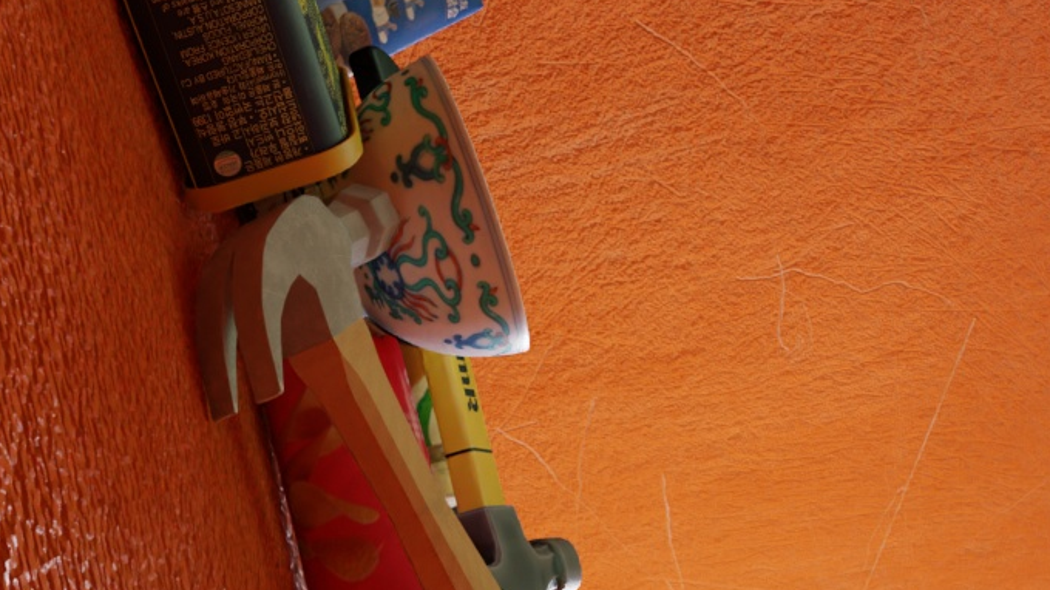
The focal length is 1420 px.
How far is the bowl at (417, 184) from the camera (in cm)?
66.0
